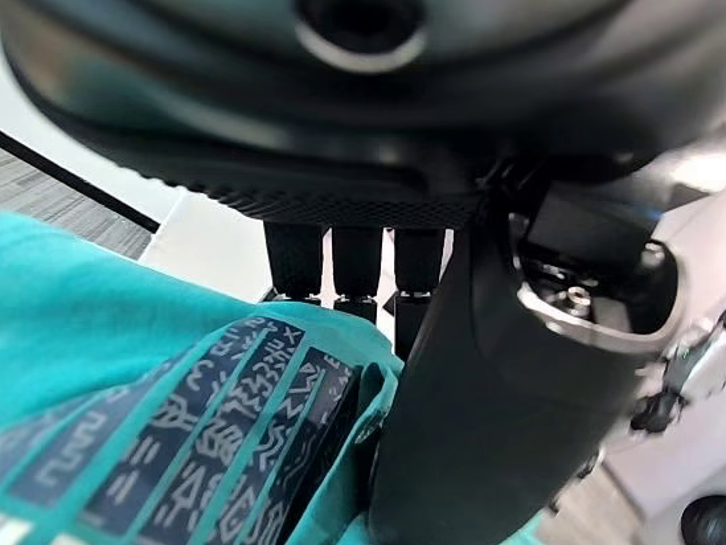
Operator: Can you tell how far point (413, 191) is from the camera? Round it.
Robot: Somewhere near 7cm.
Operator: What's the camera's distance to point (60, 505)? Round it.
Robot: The camera is 7cm from point (60, 505).
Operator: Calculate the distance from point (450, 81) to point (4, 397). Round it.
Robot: 12cm or so.
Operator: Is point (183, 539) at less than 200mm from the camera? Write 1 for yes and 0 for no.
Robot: 1
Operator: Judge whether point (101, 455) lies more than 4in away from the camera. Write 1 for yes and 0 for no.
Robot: 0
